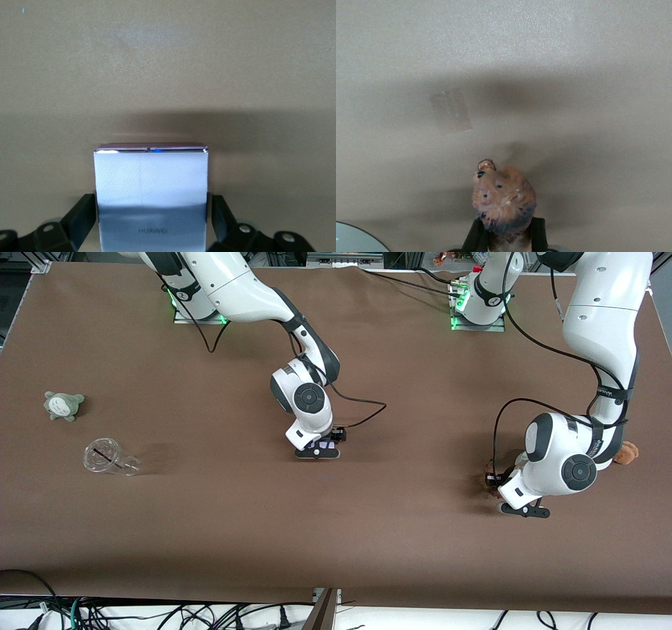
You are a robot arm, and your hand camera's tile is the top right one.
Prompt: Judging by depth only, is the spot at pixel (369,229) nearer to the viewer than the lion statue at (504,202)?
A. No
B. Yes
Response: A

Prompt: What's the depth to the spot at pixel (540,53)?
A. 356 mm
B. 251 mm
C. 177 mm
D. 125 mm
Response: C

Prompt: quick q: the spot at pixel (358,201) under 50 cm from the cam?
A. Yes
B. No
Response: A

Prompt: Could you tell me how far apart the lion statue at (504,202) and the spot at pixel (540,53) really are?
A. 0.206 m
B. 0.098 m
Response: B

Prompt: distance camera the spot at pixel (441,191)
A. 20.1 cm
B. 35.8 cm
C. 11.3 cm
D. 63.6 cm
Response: A

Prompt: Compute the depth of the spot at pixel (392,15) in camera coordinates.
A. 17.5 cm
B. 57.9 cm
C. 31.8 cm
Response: A

